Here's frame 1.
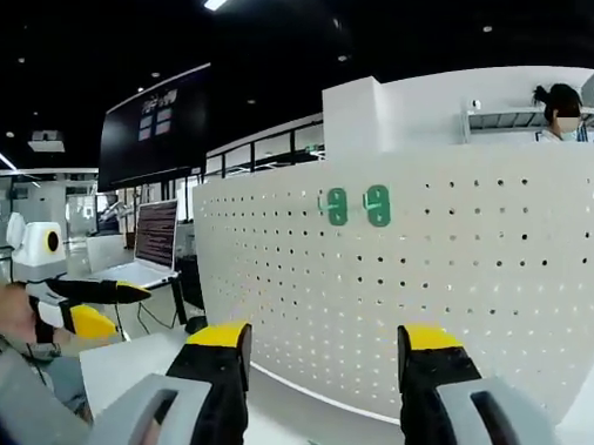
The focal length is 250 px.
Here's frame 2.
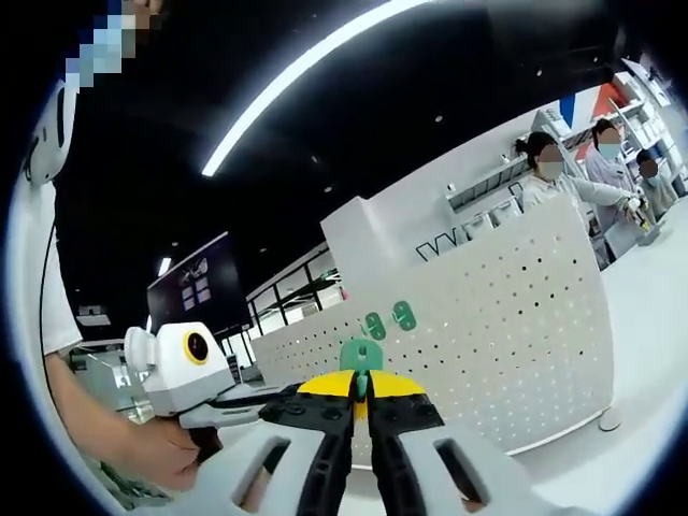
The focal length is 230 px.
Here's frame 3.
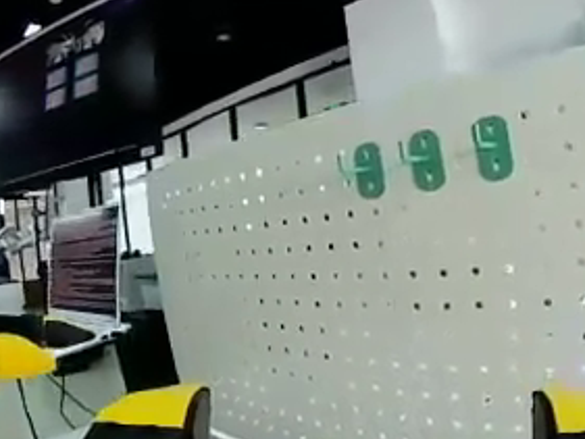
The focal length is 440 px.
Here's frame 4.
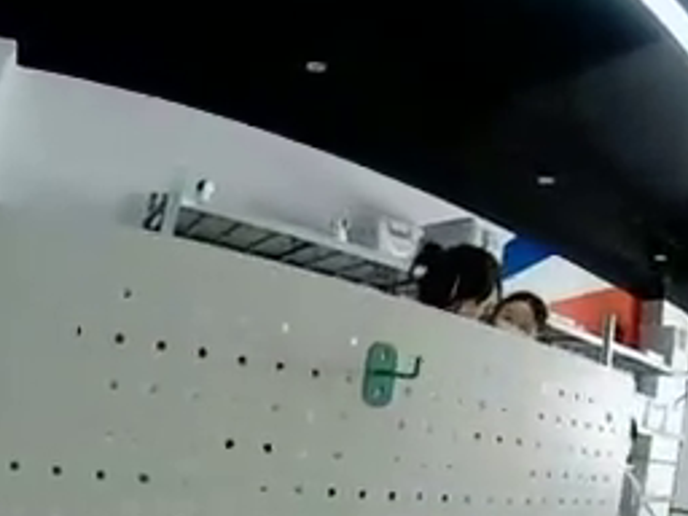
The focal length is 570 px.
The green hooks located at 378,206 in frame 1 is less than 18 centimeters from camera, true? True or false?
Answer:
False
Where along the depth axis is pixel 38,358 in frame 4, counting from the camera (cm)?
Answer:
27.8
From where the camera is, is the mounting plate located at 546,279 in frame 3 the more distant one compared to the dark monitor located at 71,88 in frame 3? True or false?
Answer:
False
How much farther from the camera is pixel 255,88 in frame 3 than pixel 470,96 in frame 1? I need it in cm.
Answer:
266.7
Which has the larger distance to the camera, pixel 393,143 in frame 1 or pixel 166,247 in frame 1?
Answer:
pixel 393,143 in frame 1
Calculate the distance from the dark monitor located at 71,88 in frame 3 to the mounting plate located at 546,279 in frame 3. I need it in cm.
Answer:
86.5
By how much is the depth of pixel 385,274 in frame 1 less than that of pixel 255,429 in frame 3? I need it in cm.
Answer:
23.8
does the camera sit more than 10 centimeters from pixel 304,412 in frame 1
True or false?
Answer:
True
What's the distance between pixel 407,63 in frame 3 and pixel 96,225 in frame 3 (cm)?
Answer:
244.1
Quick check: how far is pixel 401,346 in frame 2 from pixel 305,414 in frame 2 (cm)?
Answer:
28.3
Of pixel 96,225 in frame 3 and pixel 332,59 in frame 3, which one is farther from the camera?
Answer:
pixel 332,59 in frame 3
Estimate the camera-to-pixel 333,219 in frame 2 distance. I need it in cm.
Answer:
322.8
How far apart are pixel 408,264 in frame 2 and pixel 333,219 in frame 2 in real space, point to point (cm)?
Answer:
124.1
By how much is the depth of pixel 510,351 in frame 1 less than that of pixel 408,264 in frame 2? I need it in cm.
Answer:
273.8
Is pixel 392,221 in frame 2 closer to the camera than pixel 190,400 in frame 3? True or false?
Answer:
False
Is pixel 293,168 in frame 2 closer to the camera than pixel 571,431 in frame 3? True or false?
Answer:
False
